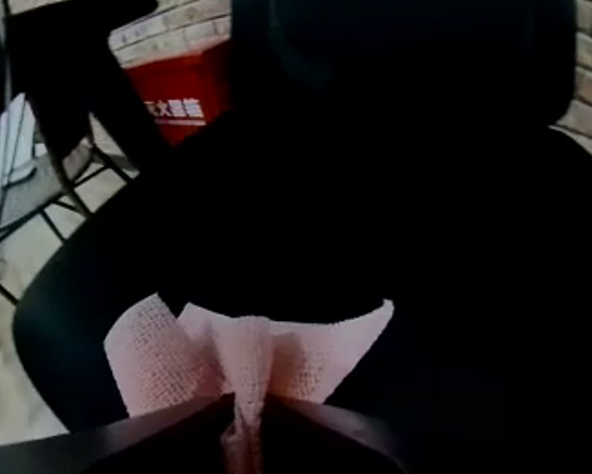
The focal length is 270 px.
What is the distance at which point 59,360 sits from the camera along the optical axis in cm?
12.7

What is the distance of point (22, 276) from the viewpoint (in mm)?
800

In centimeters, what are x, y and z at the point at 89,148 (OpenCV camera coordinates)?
(-57.0, -26.5, 61.9)

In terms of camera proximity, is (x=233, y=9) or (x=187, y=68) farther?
(x=187, y=68)

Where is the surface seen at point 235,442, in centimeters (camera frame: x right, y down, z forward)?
(-2.0, 7.7, 8.4)

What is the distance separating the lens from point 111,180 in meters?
1.270

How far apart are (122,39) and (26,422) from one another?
1.305 metres

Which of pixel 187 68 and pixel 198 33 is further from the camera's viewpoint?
pixel 198 33

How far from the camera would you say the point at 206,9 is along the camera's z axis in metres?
0.587

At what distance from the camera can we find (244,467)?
0.277 ft

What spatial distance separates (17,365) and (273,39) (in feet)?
3.624

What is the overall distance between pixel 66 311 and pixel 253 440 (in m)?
0.158

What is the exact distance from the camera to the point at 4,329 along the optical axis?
612 millimetres

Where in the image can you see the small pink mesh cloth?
[246,358]

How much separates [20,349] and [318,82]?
460 mm

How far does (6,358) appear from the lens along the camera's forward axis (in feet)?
1.781

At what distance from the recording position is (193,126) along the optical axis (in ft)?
1.978

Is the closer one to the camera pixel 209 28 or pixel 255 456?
pixel 255 456
